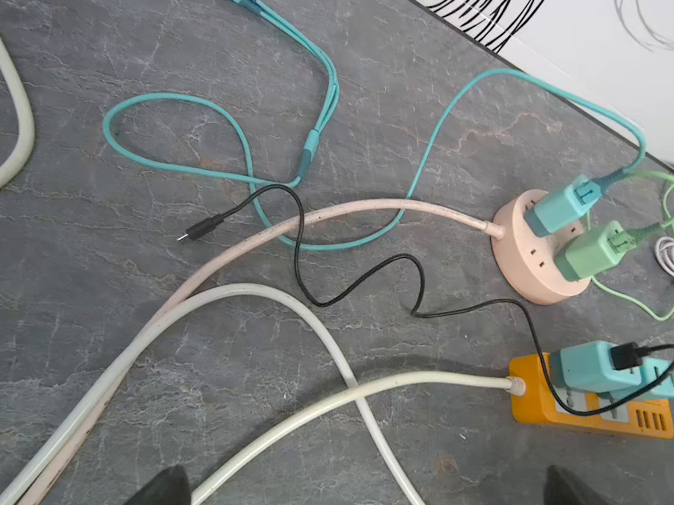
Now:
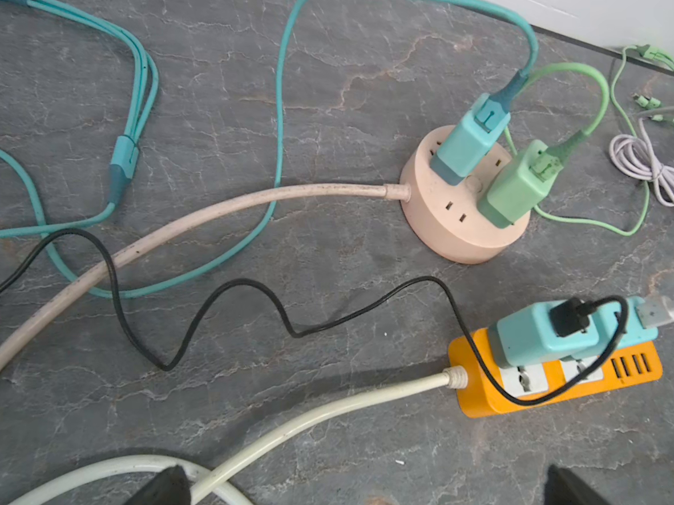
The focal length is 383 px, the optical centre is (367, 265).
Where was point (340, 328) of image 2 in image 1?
[435, 320]
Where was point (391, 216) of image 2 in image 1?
[482, 247]
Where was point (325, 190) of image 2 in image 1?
[444, 212]
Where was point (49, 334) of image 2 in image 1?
[244, 257]
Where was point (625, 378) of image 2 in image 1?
[644, 428]
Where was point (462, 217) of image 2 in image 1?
[541, 264]
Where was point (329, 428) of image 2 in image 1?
[417, 393]
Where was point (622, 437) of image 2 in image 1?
[629, 480]
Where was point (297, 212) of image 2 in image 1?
[416, 223]
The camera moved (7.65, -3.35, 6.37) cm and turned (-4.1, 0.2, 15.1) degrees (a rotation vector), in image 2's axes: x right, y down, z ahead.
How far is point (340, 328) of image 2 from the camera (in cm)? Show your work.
In image 1: (435, 320)
Lens distortion: small
With the camera's turn undone = (435, 320) rotated by (4.1, -0.2, -15.1) degrees = (442, 273)
Parallax in x = 442 - 340 = 102 px
Pixels from centre = 442 - 367 = 75 px
Depth = (focal length * move right - pixels from centre * move ahead) / parallax = (383 * 7.65 - 75 * 6.37) / 102 = (2929.95 - 477.75) / 102 = 2452.2 / 102 = 24.0 cm
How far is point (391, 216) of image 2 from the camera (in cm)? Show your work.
In image 1: (482, 247)
Lens distortion: small
With the camera's turn undone = (482, 247) rotated by (4.1, -0.2, -15.1) degrees = (469, 190)
Parallax in x = 469 - 391 = 78 px
Pixels from centre = 469 - 367 = 102 px
Depth = (focal length * move right - pixels from centre * move ahead) / parallax = (383 * 7.65 - 102 * 6.37) / 78 = (2929.95 - 649.74) / 78 = 2280.21 / 78 = 29.2 cm
